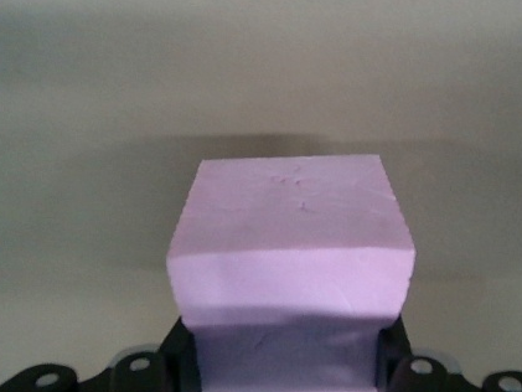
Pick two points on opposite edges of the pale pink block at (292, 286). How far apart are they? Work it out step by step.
True size: about 6.0 cm
Opposite edges: (173, 291), (409, 283)
Apparent size = sqrt((409 - 173)^2 + (291 - 283)^2) = 236 px
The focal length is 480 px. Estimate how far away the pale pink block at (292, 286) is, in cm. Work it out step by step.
Distance from the camera = focal length * true size / apparent size = 480 * 6.0 / 236 = 12.2 cm
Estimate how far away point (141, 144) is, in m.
0.226
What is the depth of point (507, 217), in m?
0.244
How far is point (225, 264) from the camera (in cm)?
11.7
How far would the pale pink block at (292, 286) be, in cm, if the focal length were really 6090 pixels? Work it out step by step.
Distance from the camera = focal length * true size / apparent size = 6090 * 6.0 / 236 = 154.8 cm
